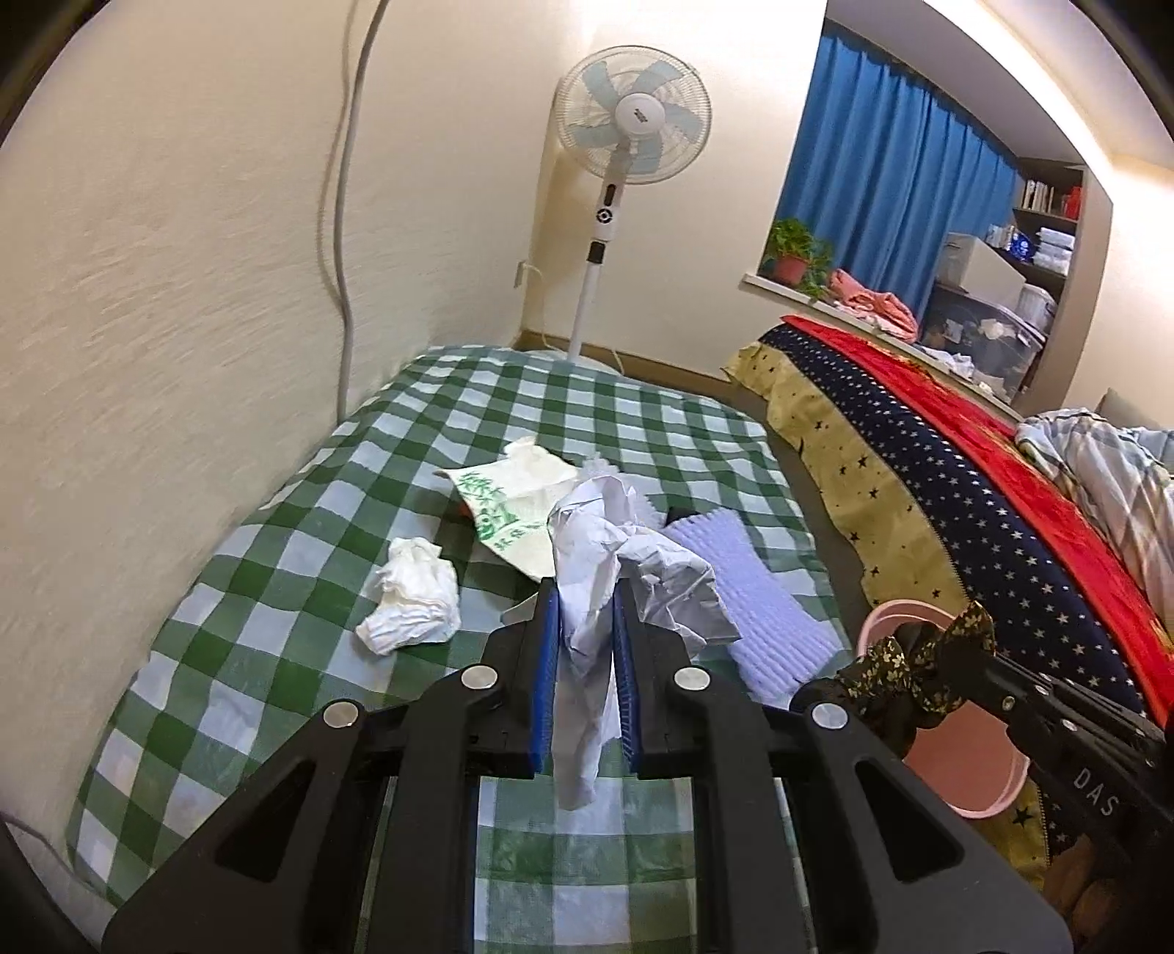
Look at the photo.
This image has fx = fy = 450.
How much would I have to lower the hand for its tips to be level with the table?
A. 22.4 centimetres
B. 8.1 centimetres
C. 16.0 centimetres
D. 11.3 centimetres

D

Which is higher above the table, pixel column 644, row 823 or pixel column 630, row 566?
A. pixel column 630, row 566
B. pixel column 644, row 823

A

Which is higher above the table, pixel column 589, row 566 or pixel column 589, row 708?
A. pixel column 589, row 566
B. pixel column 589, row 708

A

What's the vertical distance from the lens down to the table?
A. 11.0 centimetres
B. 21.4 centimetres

B

